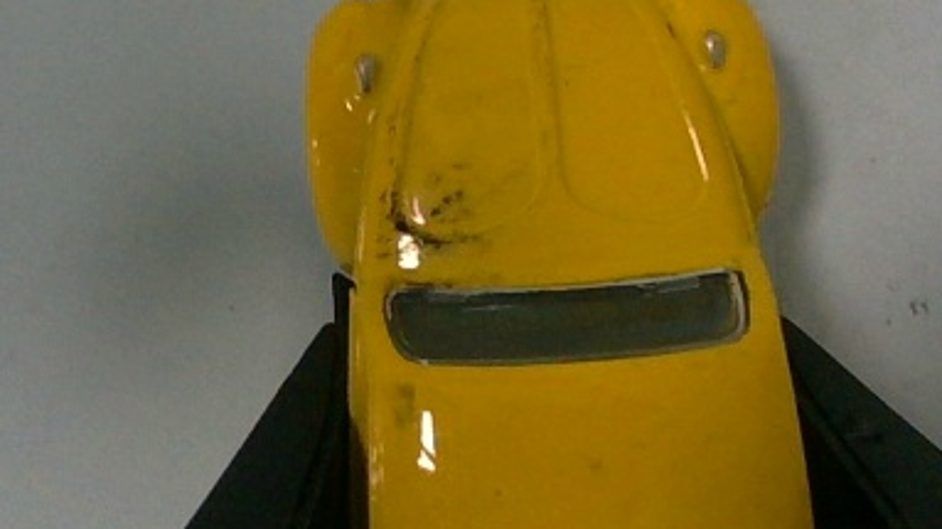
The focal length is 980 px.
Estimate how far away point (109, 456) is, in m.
0.11
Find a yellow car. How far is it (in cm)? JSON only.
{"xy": [544, 134], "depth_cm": 8.8}
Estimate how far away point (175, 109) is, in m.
0.12
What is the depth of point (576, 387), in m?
0.08
